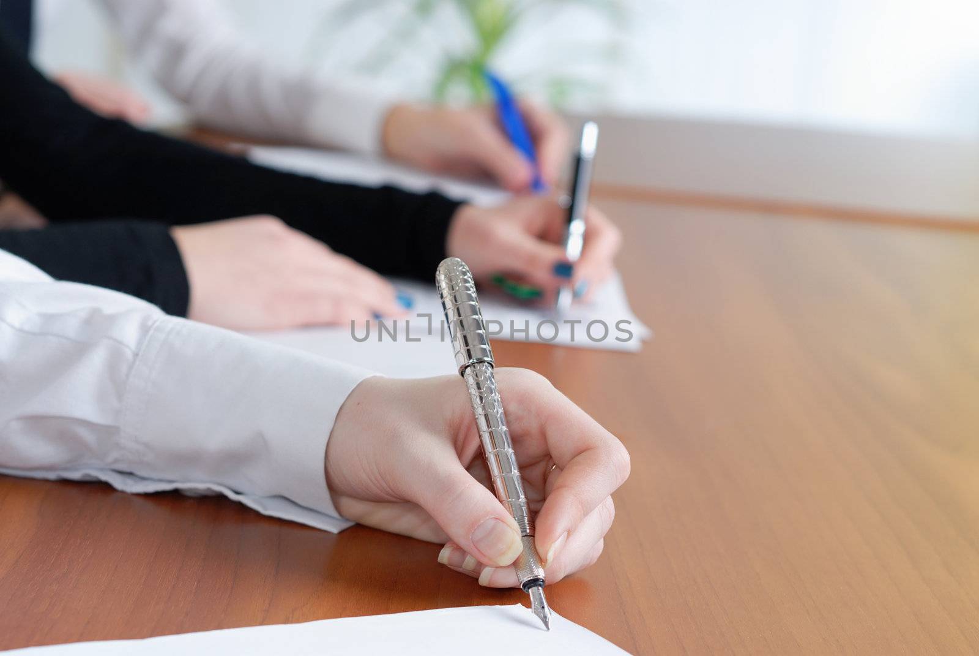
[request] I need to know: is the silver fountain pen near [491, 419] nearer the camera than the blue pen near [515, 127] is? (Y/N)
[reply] Y
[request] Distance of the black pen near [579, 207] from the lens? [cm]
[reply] Around 85.4 centimeters
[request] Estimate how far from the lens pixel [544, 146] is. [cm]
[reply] Around 109.8 centimeters
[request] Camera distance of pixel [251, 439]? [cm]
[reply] Around 59.1 centimeters
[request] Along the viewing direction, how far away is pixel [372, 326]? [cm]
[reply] Around 77.2 centimeters
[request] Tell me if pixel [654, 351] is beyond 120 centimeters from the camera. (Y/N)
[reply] N
